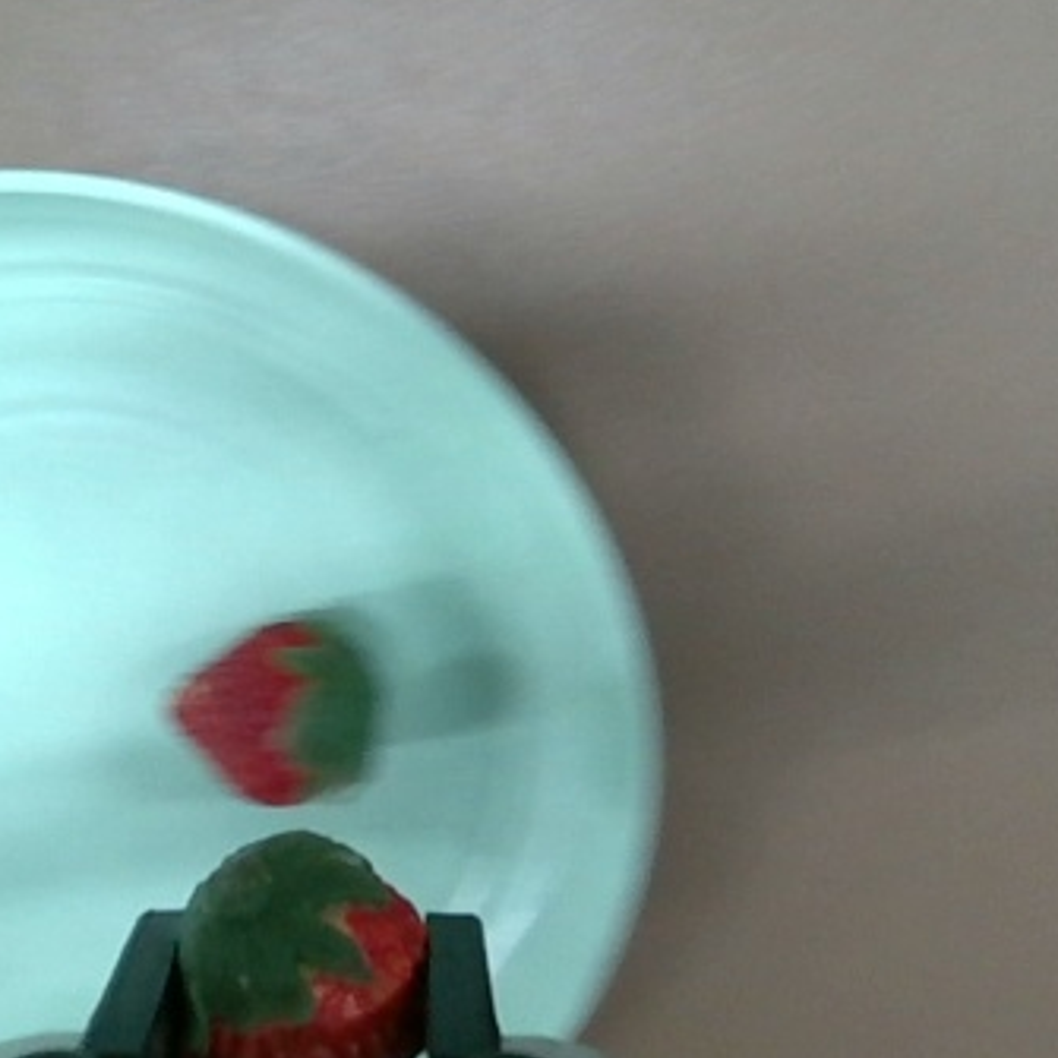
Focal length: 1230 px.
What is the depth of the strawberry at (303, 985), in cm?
14.0
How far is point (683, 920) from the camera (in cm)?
23.7
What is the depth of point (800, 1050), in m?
0.244
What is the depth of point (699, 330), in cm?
21.1
